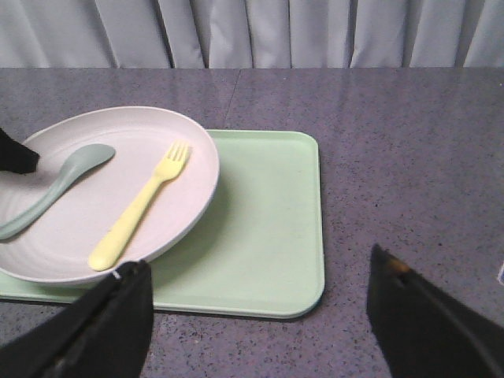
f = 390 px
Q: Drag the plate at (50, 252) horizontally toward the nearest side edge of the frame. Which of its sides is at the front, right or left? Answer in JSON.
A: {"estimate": "left"}
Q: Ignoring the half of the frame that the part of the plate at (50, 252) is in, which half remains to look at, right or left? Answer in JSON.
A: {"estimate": "right"}
